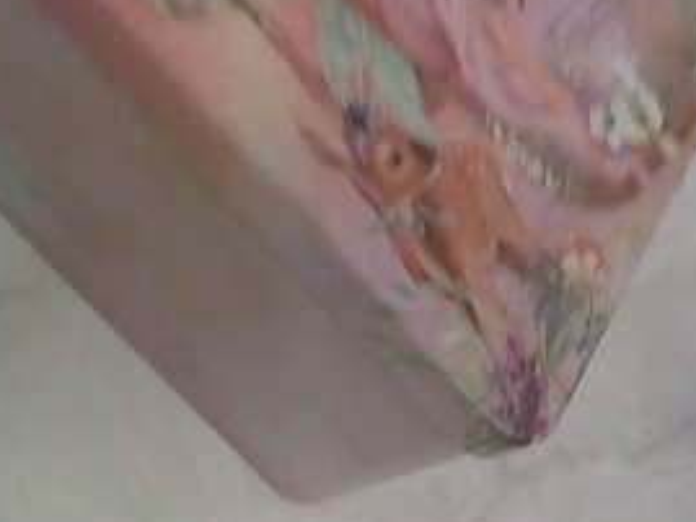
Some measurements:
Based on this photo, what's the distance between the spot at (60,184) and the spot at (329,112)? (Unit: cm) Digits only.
6.6

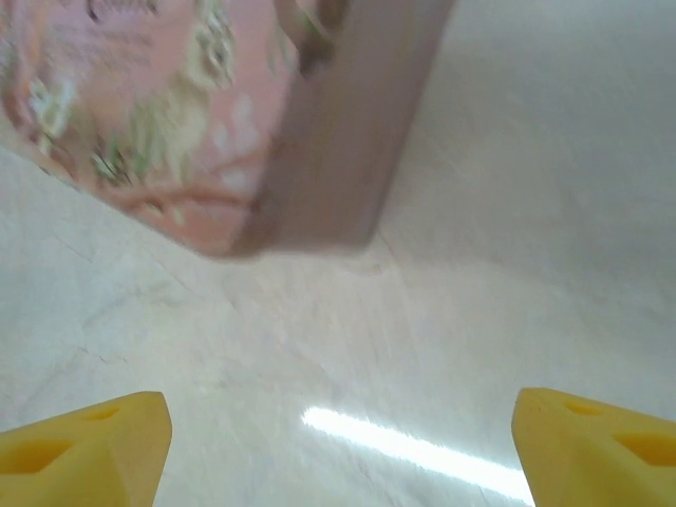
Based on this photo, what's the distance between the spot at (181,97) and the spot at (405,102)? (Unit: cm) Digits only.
8.7

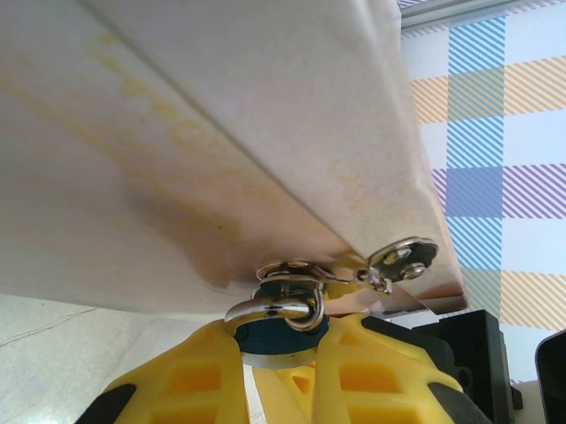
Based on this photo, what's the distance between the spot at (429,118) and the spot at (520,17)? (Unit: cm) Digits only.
21.0

